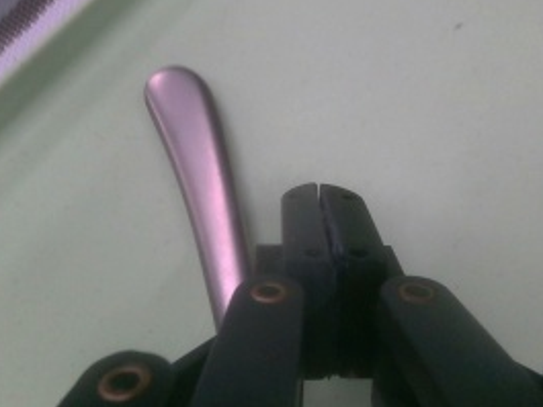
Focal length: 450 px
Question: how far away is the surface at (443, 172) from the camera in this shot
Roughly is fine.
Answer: 0.12 m

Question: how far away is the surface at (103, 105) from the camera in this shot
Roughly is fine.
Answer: 0.13 m

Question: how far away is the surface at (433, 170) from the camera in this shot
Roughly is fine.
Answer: 0.12 m

